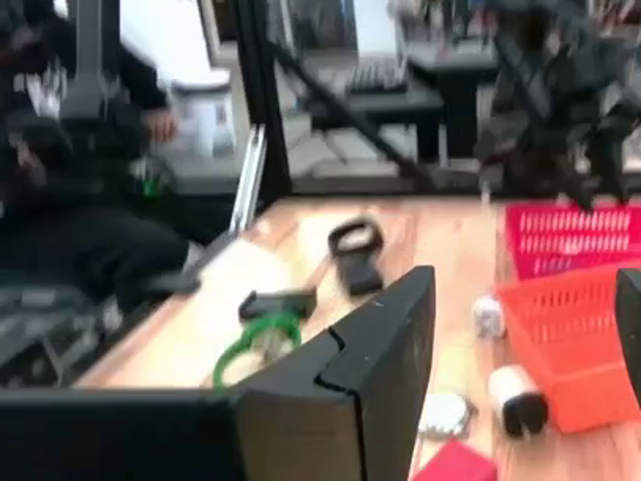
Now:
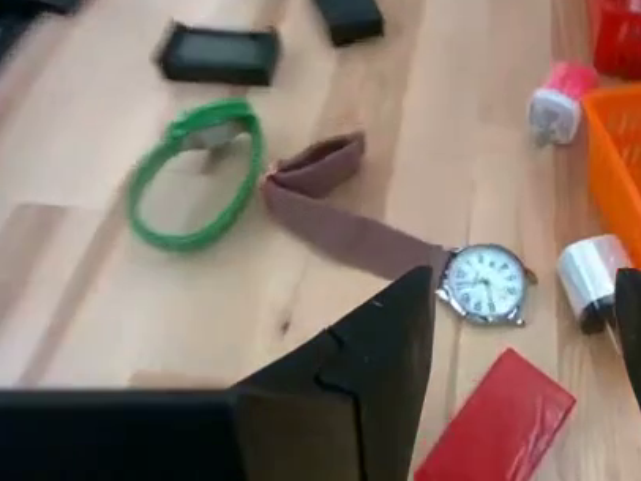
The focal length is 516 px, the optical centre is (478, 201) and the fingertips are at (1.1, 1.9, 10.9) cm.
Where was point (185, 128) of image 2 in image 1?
[252, 335]
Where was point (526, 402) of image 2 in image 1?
[462, 466]
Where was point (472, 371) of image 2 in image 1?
[428, 458]
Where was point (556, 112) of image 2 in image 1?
[489, 315]
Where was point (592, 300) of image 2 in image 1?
[509, 399]
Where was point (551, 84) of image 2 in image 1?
[485, 297]
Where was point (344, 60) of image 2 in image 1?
[357, 302]
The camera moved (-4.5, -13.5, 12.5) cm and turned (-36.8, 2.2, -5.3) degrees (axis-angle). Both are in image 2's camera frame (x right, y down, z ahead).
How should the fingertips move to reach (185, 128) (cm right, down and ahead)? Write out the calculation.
Same point in image 1: (252, 335)
Lens distortion: small
Without the rotation = (252, 335) rotated by (36.8, -2.2, 5.3) degrees = (217, -36)
Shift in y = -36 − 128 = -164 px
Pixels from centre = -36 − 201 = -237 px
Depth = (focal length × move down − pixels from centre × move ahead) ÷ shift = (516 × (-13.5) − (-237) × 12.5) ÷ (-164) = (-6966 − (-2962.5)) ÷ (-164) = -4003.5 ÷ (-164) = 24.4 cm
Right of the camera = (x − centre x) × depth ÷ focal length = (185 − 478) × 24.4 ÷ 516 = -13.9 cm
Down from the camera = (y − centre y) × depth ÷ focal length = (128 − 201) × 24.4 ÷ 516 = -3.5 cm
Offset = (right, down, depth) − fingertips = (-13.9, -3.5, 24.4) − (1.1, 1.9, 10.9) = (-15.0, -5.4, 13.5) cm
Between the fingers? no
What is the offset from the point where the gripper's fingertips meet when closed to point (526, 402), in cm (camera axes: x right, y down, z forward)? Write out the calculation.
Same point in image 1: (462, 466)
Lens distortion: small
Without the rotation = (462, 466) rotated by (36.8, -2.2, 5.3) degrees = (437, 111)
Shift in y = 111 − 402 = -291 px
Pixels from centre = 111 − 201 = -90 px
Depth = (focal length × move down − pixels from centre × move ahead) ÷ shift = (516 × (-13.5) − (-90) × 12.5) ÷ (-291) = (-6966 − (-1125)) ÷ (-291) = -5841 ÷ (-291) = 20.1 cm
Right of the camera = (x − centre x) × depth ÷ focal length = (526 − 478) × 20.1 ÷ 516 = 1.9 cm
Down from the camera = (y − centre y) × depth ÷ focal length = (402 − 201) × 20.1 ÷ 516 = 7.8 cm
Offset = (right, down, depth) − fingertips = (1.9, 7.8, 20.1) − (1.1, 1.9, 10.9) = (0.8, 5.9, 9.2) cm
Between the fingers? no
